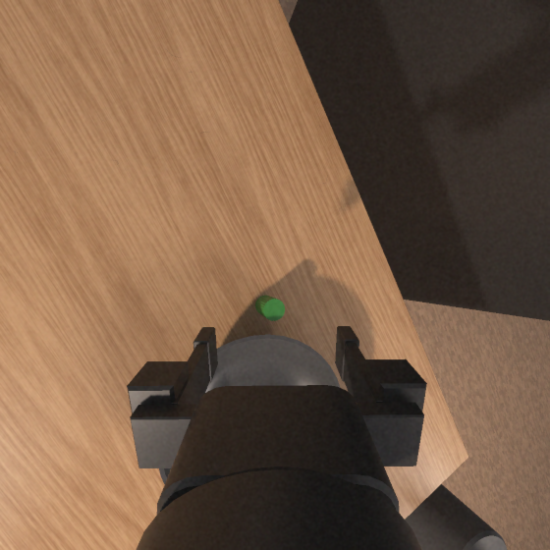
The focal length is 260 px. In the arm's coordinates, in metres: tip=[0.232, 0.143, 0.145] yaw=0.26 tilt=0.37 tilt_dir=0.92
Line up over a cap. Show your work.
Cap: at (270, 307)
Going straight down, the gripper lands at: (241, 313)
Error right in the picture: about 0.019 m
Error up in the picture: about 0.008 m
Picture right, in the arm's axes = (cos(yaw), sin(yaw)) = (cos(0.26), sin(0.26)) = (0.966, 0.257)
Picture up, in the arm's axes = (-sin(yaw), cos(yaw)) = (-0.257, 0.966)
Move = error right * picture right + error up * picture up = 0.019 * (0.966, 0.257) + 0.008 * (-0.257, 0.966) = (0.016, 0.013) m
New position = tip + move = (0.232, 0.143) + (0.016, 0.013) = (0.248, 0.156) m
Distance to move = sqrt(0.016^2 + 0.013^2) = 0.021 m
Lined up before moving (within 0.02 m)? 0.021 >= 0.02, so no
